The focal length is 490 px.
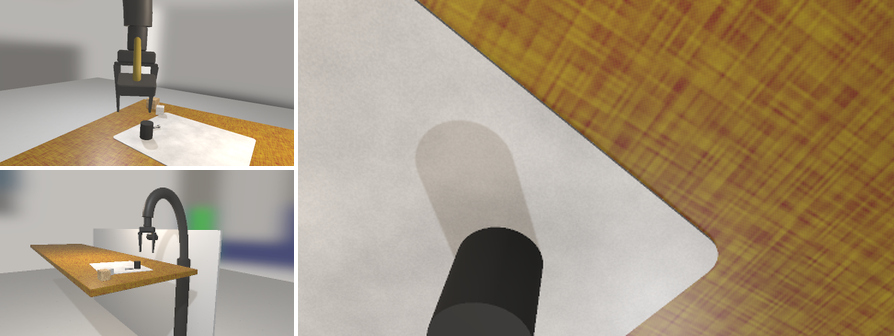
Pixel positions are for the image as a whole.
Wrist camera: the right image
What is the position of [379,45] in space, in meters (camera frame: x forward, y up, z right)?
(0.151, 0.038, -0.067)

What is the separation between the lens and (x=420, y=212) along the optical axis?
7.09 inches

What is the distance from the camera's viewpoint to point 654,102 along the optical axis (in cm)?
16.2

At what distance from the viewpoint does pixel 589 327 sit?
0.683 feet

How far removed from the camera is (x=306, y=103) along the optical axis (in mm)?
160

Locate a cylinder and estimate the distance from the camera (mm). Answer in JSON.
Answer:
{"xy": [488, 305], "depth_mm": 149}

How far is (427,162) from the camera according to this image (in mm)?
170

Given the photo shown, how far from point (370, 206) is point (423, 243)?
0.024 metres

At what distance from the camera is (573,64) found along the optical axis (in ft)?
0.512

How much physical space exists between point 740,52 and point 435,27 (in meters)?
0.095

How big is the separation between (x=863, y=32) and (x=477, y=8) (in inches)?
4.64

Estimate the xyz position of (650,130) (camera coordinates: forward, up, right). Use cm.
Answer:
(16.7, 1.3, 1.8)

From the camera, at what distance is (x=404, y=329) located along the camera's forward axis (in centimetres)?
20.8

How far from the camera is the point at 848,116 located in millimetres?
165
